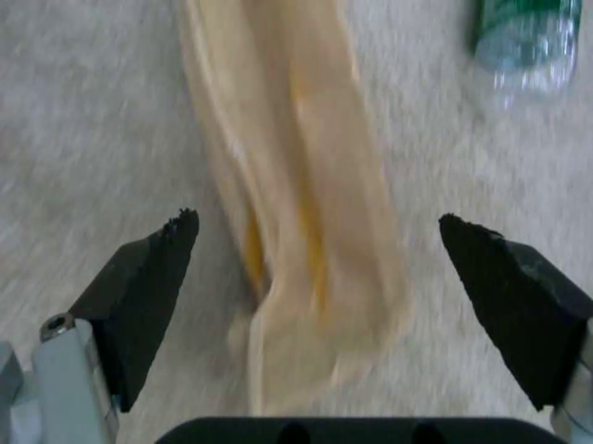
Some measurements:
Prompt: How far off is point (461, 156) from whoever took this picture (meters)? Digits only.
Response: 0.233

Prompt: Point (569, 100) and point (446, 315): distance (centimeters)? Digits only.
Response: 19.4

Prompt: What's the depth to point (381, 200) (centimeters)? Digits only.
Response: 20.7

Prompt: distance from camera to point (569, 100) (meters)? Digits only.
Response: 0.273

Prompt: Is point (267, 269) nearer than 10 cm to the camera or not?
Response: No

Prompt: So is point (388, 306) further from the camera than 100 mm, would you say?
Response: Yes

